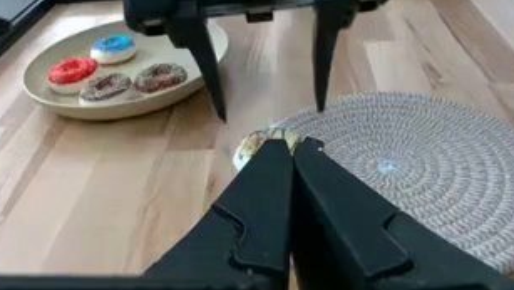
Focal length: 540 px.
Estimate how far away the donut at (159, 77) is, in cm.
49.8
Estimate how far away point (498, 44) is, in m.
0.529
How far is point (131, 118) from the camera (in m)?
0.479
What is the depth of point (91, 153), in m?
0.437
